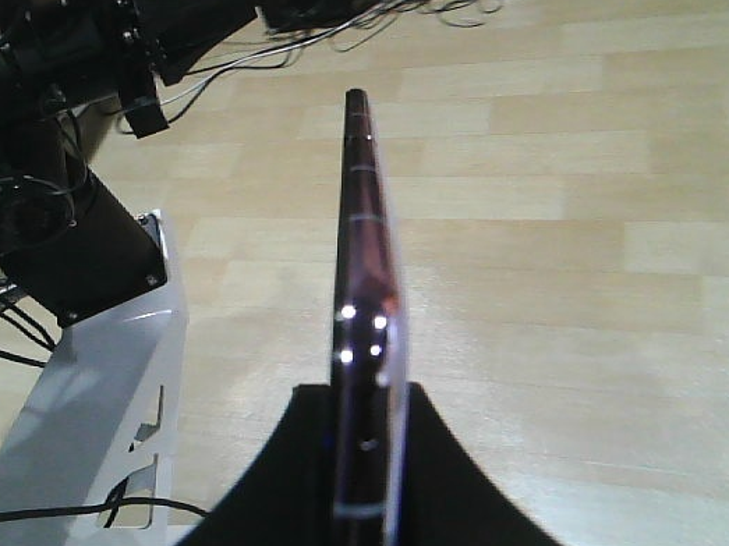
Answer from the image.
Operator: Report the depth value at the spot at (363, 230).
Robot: It's roughly 0.12 metres from the lens.
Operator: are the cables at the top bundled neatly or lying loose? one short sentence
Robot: The cables are lying loose in a tangle.
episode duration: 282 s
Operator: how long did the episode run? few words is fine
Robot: 282 seconds
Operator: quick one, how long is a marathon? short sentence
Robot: A marathon is about 42.2 km long.
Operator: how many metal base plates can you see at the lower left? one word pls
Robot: One
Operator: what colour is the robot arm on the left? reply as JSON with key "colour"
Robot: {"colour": "black"}
